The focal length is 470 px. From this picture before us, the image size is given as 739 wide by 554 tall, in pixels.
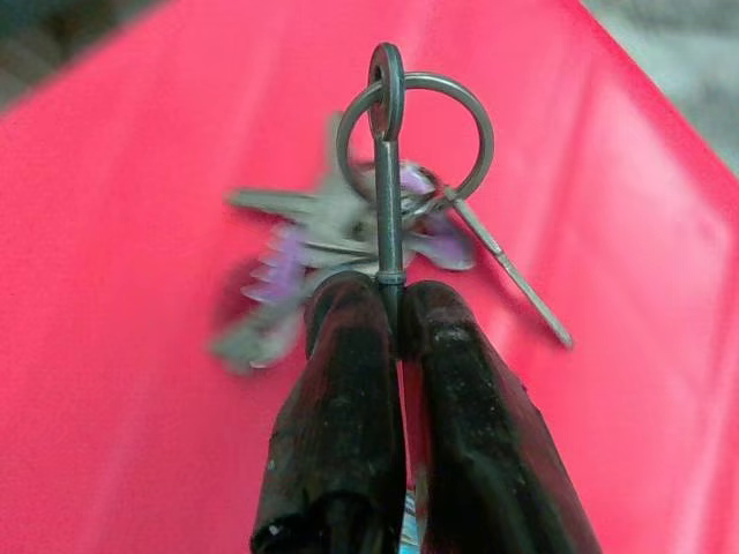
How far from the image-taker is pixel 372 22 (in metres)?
0.17

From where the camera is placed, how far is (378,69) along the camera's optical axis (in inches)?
3.93

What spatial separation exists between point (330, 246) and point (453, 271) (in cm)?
4.1

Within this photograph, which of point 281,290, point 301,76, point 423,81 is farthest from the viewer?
point 301,76

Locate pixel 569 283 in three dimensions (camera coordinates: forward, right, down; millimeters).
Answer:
(147, 67, 4)

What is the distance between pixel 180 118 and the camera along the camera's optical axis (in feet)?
0.51

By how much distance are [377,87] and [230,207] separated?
70 millimetres

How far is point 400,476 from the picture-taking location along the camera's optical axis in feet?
0.18

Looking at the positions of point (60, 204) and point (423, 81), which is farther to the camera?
point (60, 204)

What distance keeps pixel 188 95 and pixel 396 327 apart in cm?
11.5

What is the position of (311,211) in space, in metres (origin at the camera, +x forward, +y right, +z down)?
(0.140, -0.015, -0.018)

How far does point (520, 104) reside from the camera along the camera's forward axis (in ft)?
0.54

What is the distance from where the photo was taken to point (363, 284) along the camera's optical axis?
8.9 centimetres

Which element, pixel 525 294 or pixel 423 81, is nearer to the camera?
pixel 423 81

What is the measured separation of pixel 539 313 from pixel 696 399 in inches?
2.12

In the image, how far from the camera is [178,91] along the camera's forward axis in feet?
0.51

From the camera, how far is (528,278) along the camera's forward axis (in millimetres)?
146
